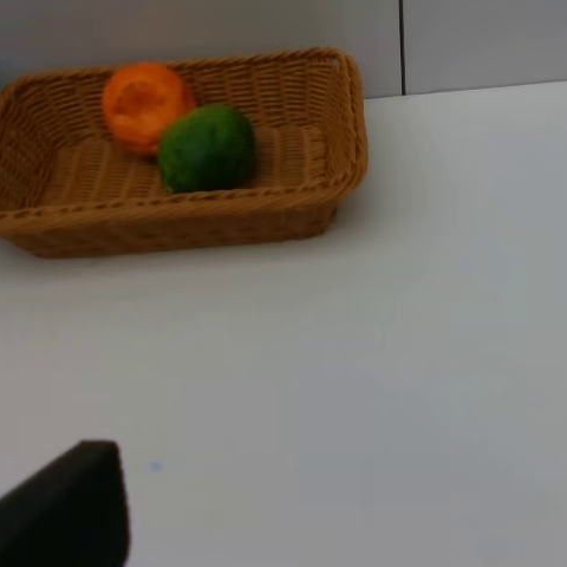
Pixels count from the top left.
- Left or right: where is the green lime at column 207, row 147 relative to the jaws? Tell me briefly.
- Left, as far as I can tell.
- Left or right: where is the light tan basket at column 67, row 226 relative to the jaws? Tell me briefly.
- Left, as far as I can tell.
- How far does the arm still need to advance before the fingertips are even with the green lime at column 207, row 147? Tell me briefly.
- Around 16.8 inches forward.
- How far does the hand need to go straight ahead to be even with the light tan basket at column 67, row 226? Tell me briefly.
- 14.3 inches forward.
